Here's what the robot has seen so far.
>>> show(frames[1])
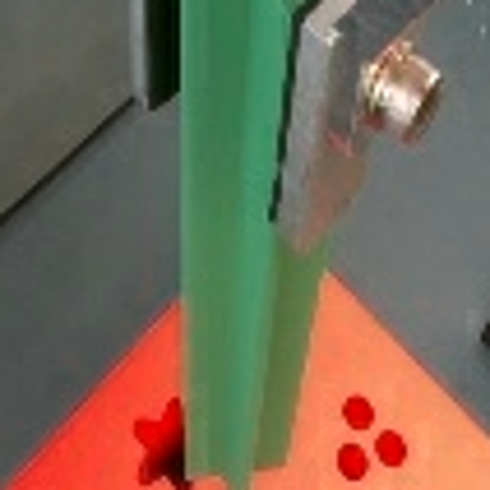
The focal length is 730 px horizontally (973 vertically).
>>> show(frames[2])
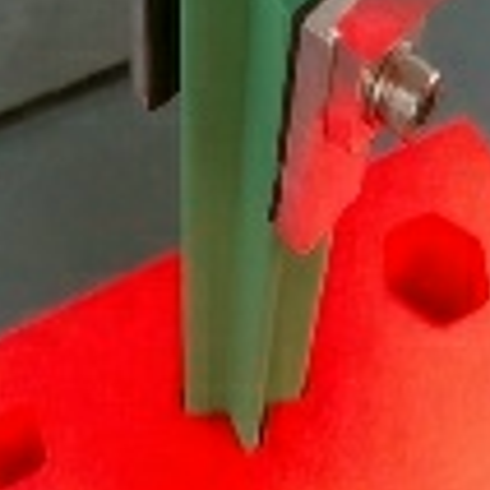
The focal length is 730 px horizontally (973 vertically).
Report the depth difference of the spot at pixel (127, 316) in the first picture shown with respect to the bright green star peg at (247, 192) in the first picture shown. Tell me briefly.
Depth difference is 27.2 cm.
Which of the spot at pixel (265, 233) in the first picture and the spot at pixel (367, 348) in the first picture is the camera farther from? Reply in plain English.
The spot at pixel (367, 348) in the first picture, I'd say.
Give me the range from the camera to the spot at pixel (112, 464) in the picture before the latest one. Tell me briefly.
Roughly 33.9 cm from the viewpoint.
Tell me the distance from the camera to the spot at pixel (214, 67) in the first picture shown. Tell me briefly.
About 14.1 cm from the camera.
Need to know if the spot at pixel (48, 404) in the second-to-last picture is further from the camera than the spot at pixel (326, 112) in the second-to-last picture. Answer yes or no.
Yes
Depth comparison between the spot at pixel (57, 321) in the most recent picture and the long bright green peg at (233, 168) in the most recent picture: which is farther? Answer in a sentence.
The spot at pixel (57, 321) in the most recent picture sits farther back.
